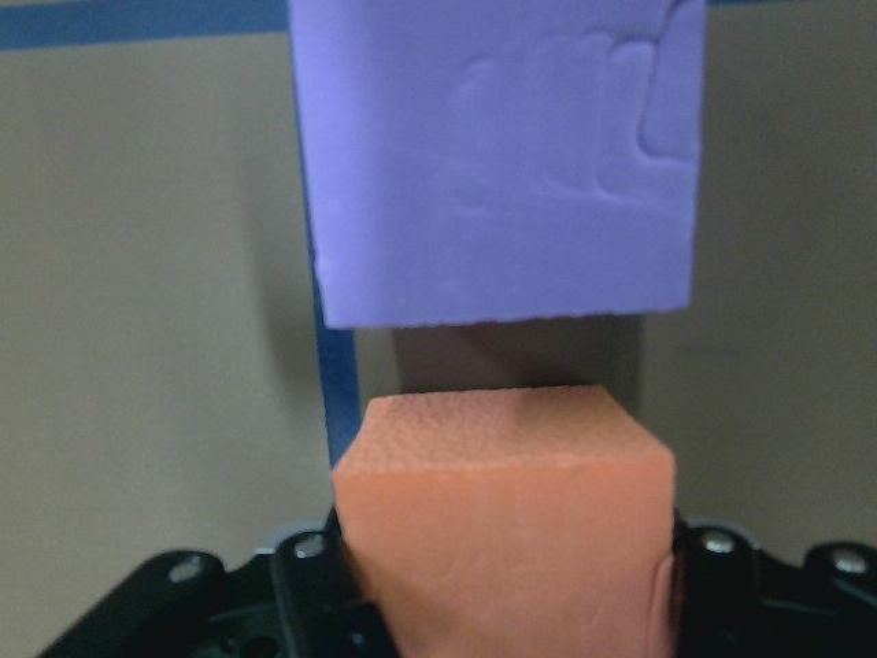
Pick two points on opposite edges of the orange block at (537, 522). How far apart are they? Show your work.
Actual size ≈ 5.8 cm
Endpoints: (341, 522), (672, 522)
Apparent size = 672 - 341 = 331 px
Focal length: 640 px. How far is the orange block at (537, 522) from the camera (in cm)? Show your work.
Distance = focal length · actual size / apparent size = 640 · 5.8 / 331 = 11.2 cm
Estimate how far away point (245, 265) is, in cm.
15.7
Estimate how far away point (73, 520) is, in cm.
17.7
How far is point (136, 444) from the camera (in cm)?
17.1
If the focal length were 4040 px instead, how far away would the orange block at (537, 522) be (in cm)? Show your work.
Distance = focal length · actual size / apparent size = 4040 · 5.8 / 331 = 70.8 cm
